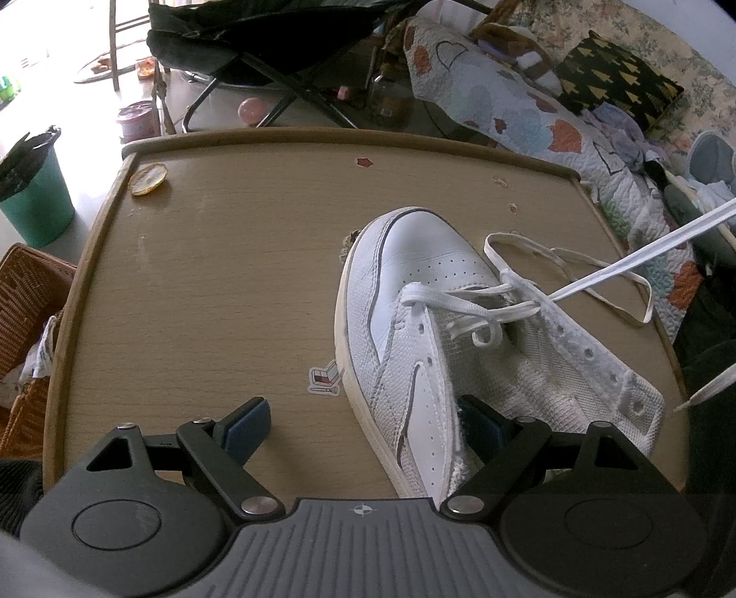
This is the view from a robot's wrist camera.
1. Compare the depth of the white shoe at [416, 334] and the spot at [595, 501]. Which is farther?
white shoe at [416, 334]
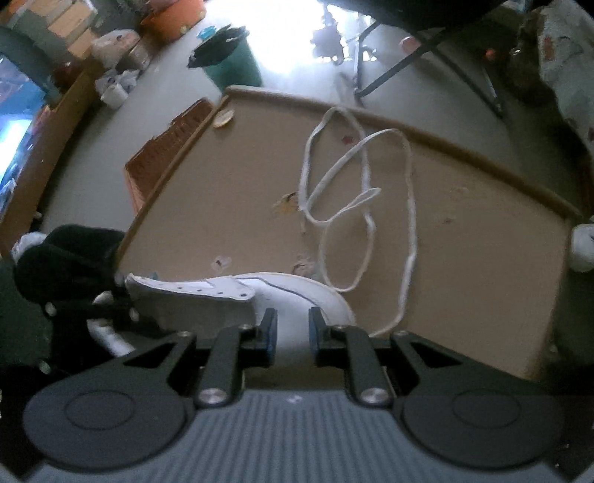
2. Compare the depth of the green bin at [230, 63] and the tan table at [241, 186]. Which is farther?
green bin
